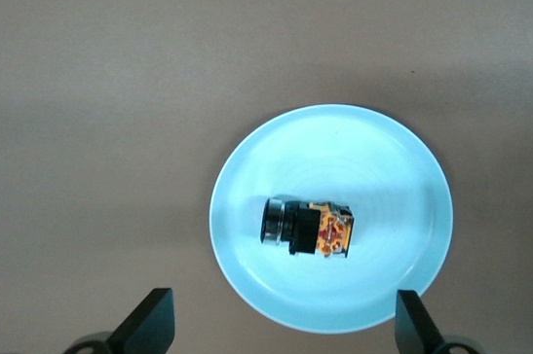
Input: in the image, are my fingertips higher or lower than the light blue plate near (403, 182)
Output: The fingertips are lower in the image.
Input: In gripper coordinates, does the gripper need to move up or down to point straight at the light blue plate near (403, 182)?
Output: The gripper should go up.
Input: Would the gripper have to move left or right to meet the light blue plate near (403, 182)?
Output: Should be right.
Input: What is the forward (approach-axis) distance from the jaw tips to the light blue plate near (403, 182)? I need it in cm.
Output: Something like 13.5 centimeters.
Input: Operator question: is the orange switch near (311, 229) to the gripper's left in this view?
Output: no
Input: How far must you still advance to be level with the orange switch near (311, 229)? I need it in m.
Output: Close to 0.113 meters.
